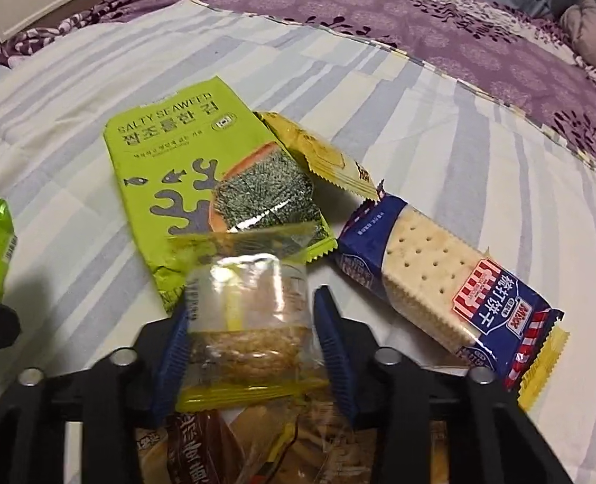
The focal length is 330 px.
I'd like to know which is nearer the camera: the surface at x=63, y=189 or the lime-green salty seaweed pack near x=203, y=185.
the lime-green salty seaweed pack near x=203, y=185
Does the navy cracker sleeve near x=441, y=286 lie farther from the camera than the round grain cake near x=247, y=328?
yes
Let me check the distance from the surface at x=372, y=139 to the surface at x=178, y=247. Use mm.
166 millimeters
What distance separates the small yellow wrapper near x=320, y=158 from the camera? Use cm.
15.2 centimeters
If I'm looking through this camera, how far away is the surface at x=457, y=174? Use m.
0.211 meters
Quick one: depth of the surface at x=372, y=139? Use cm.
22.8 centimeters
